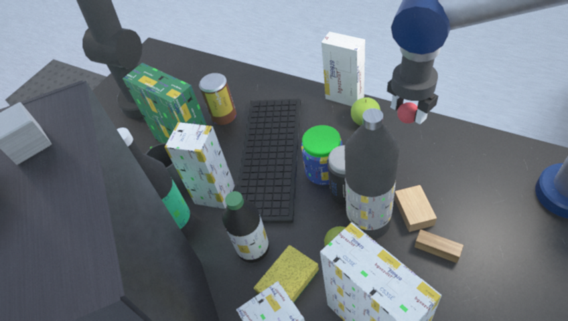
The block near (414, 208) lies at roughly 0.88 meters from the camera.
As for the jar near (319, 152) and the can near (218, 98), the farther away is the can.
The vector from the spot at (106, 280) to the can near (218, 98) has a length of 0.74 meters.
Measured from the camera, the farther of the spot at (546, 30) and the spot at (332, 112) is the spot at (546, 30).
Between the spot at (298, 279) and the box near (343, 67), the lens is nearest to the spot at (298, 279).
